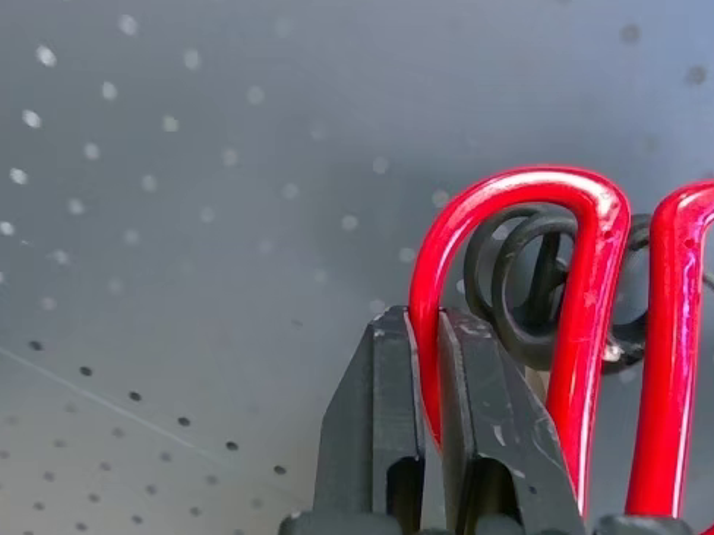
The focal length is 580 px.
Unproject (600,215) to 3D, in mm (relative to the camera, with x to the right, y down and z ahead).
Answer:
(45, -10, 105)

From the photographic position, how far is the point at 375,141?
0.20m

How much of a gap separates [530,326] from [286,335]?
10.0cm

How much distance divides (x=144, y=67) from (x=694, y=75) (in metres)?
0.18

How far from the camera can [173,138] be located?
0.21 m

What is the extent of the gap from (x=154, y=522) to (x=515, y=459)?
0.866 ft

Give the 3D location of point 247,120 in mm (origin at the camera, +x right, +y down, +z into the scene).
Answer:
(-38, -51, 206)

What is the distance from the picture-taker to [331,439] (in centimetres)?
8.0

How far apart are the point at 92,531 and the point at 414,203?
0.780 ft

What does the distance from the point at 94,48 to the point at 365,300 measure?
0.426 feet

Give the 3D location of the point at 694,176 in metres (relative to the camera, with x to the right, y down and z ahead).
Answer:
(0.112, -0.031, 0.188)

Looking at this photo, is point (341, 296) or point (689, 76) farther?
point (341, 296)

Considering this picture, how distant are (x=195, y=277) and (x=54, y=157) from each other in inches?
2.66

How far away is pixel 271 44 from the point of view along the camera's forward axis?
7.73 inches

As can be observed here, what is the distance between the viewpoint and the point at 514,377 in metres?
0.09

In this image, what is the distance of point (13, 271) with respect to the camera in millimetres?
244

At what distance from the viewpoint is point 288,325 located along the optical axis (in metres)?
0.23

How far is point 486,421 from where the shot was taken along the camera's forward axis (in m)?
0.08

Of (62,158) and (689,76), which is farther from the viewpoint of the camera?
(62,158)

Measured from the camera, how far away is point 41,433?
0.27 metres

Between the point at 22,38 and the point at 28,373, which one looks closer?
the point at 22,38
